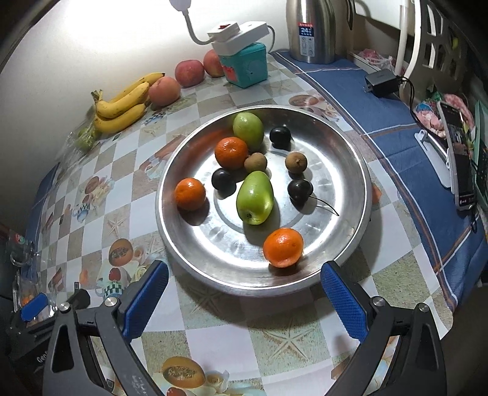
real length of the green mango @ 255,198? Around 5.4 cm long.
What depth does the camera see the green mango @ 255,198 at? It's about 17.0 cm away.
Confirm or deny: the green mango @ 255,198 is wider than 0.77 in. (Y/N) Y
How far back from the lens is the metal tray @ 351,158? Around 17.8 cm.
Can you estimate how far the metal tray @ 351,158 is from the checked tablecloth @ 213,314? Best guess: 22.0 cm.
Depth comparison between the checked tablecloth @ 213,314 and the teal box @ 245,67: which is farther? Probably the teal box.
